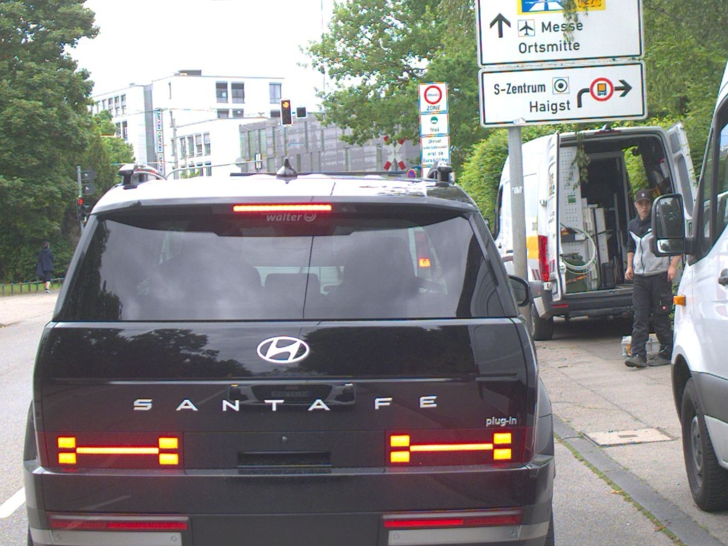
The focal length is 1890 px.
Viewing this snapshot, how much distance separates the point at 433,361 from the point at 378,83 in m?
57.6

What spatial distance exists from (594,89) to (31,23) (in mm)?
37854

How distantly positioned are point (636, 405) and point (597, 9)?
27.3 ft

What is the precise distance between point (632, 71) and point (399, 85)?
39283 mm

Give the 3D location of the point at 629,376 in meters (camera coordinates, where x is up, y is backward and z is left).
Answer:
(-1.01, -18.61, -2.61)

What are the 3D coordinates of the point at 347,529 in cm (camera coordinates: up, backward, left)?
(-81, -601, 5)

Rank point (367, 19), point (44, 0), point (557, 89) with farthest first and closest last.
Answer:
point (367, 19)
point (44, 0)
point (557, 89)

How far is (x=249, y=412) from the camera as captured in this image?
5.94 meters

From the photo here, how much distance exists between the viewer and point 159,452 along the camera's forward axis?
6032 millimetres

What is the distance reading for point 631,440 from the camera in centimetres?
1328

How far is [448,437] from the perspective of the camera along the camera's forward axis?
6029mm

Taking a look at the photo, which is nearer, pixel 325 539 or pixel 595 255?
pixel 325 539

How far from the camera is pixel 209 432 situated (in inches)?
237

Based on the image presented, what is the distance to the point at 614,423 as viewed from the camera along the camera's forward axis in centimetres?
1454

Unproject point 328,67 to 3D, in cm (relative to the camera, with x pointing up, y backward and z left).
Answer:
(680, -6285, 119)

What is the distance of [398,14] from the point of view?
61.9m

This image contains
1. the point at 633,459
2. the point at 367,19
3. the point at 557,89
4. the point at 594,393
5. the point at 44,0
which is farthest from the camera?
the point at 367,19

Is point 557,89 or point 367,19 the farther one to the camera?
point 367,19

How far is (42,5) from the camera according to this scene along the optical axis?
5798cm

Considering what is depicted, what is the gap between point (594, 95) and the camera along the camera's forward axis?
74.8ft

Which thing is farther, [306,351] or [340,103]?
[340,103]

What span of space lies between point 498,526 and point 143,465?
1150mm

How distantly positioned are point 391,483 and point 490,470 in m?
0.33
